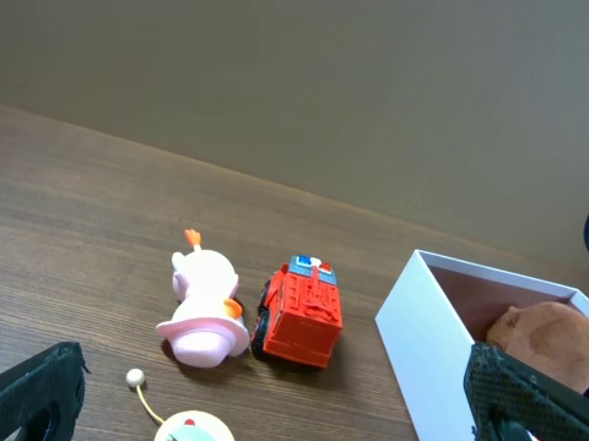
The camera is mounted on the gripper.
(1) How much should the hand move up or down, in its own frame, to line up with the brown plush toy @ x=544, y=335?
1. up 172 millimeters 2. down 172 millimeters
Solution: 2
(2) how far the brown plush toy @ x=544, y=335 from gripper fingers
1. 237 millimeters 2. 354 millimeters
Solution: 2
